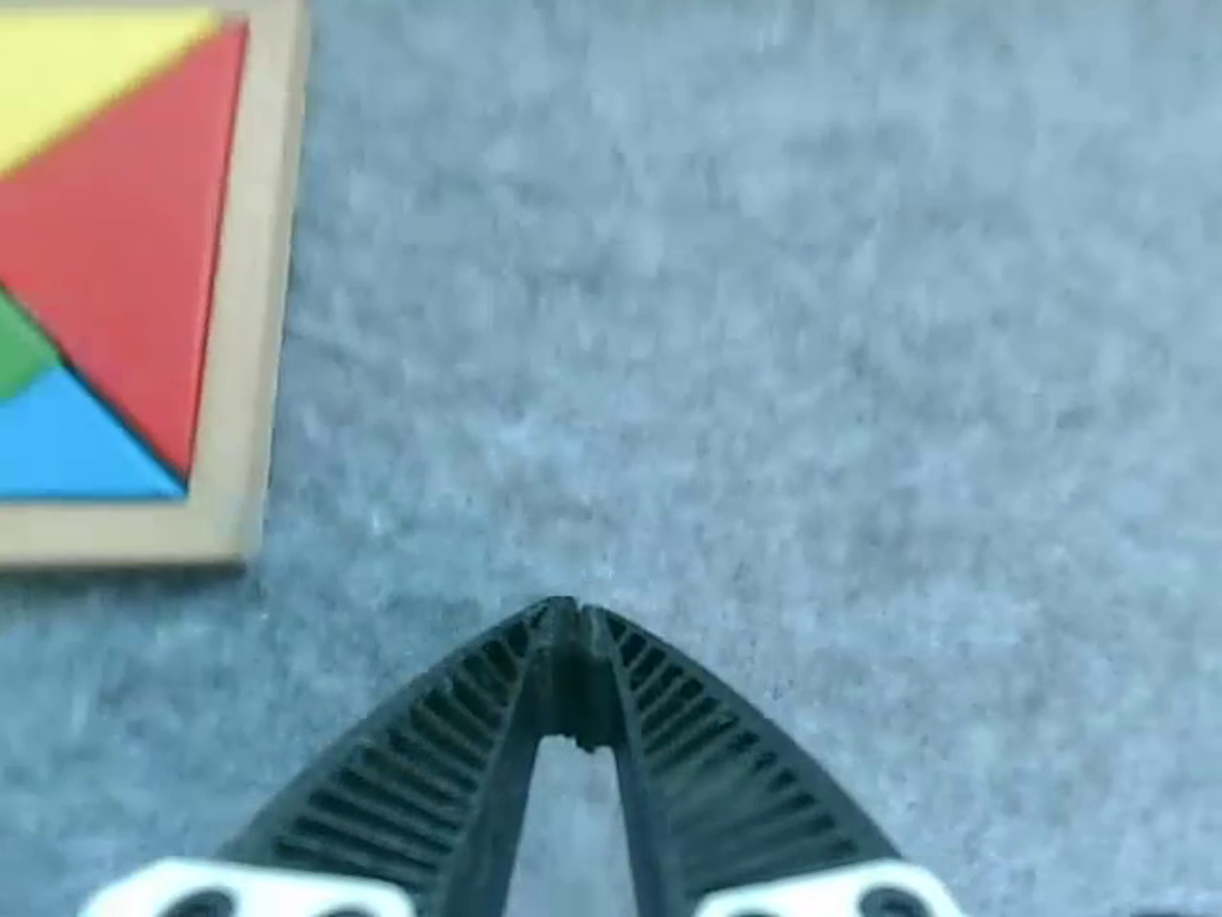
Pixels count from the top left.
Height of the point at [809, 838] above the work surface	5.6 cm
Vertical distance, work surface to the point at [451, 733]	4.5 cm
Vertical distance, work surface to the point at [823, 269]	0.0 cm
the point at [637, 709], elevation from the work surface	4.1 cm
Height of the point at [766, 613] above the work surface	0.0 cm
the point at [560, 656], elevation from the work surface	3.0 cm
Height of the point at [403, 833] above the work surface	5.5 cm
